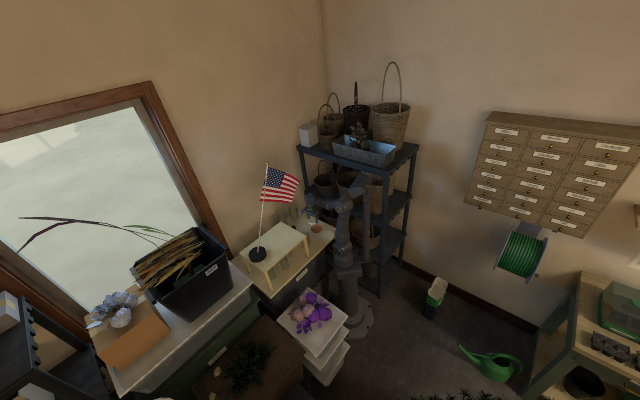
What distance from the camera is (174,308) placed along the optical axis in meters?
1.313

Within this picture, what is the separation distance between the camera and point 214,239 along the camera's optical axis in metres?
1.525

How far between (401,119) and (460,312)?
76.81 inches

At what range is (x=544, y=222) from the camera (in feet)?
5.045

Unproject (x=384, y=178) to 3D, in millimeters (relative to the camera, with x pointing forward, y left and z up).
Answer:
(1755, -451, 150)

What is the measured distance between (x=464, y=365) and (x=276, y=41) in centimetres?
292.9

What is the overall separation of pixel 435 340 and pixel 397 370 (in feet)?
1.476

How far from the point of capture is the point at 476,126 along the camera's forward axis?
65.99 inches

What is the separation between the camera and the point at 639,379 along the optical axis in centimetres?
122.1

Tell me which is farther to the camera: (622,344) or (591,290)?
(591,290)

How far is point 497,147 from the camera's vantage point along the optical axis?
1.496m

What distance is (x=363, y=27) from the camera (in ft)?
5.992

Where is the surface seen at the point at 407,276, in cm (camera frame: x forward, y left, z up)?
(281.0, -98.0, -85.7)

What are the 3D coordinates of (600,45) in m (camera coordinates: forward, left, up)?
(1.170, -1.309, 0.721)

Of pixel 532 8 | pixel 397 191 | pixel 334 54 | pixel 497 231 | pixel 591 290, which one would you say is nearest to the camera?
pixel 532 8

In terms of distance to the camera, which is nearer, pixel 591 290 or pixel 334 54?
pixel 591 290

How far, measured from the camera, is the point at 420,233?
2473 millimetres

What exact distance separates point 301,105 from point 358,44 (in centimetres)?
63.4

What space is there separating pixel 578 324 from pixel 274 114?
2360 mm

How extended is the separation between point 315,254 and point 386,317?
1.109 m

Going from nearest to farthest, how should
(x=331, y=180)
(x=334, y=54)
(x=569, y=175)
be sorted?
(x=569, y=175), (x=334, y=54), (x=331, y=180)

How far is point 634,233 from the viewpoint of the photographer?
143.1 cm
